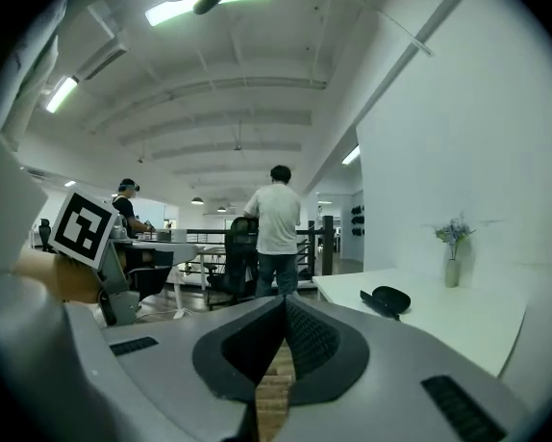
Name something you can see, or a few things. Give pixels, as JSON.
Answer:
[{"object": "glasses case", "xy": [390, 298]}]

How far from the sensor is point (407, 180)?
2.304ft

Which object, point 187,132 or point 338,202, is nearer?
point 187,132

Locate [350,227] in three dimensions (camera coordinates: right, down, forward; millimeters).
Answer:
(2517, 220, 4539)

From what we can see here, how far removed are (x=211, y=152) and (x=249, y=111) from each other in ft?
6.181

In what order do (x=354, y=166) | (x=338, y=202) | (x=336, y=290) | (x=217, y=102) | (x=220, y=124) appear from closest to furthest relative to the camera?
(x=336, y=290)
(x=217, y=102)
(x=220, y=124)
(x=354, y=166)
(x=338, y=202)

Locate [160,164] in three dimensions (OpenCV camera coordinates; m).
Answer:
(-4.053, -1.979, 4.209)

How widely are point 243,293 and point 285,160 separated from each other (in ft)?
14.233

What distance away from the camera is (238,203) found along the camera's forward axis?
18.152 feet

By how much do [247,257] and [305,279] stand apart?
176.0cm

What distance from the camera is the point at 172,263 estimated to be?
6.15 inches

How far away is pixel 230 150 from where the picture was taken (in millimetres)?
3939

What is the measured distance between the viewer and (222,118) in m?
2.886

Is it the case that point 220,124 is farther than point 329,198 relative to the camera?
No

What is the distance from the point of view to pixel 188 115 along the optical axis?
261.0 centimetres

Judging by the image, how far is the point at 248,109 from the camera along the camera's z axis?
8.775 feet

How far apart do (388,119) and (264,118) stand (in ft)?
9.292

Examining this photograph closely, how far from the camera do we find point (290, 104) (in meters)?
2.554
